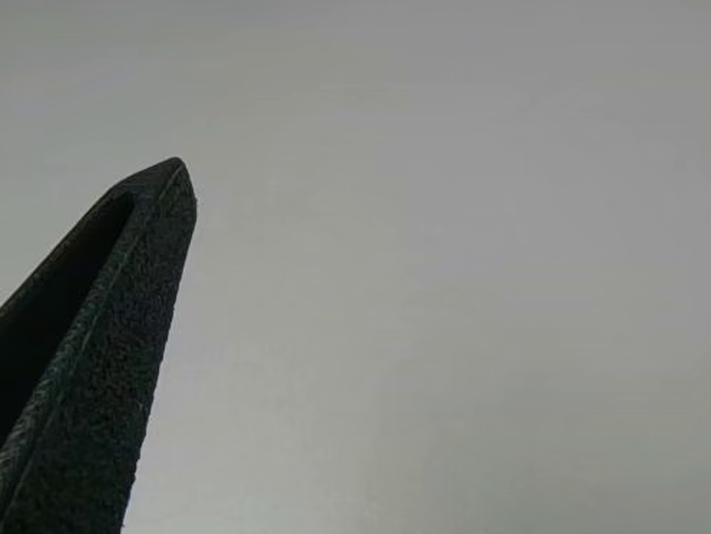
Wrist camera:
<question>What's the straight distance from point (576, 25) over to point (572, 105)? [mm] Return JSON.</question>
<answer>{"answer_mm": 60}</answer>
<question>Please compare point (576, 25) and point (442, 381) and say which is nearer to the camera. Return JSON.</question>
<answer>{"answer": "point (442, 381)"}</answer>
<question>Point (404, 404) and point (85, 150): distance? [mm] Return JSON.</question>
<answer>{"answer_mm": 173}</answer>
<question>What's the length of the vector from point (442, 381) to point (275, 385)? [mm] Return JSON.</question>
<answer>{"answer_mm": 46}</answer>
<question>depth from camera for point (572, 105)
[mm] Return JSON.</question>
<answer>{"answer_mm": 342}</answer>
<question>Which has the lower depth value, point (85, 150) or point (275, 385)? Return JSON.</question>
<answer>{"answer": "point (275, 385)"}</answer>
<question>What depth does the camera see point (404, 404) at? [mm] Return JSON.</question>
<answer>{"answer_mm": 254}</answer>
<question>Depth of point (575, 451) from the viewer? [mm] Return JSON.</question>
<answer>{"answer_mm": 236}</answer>
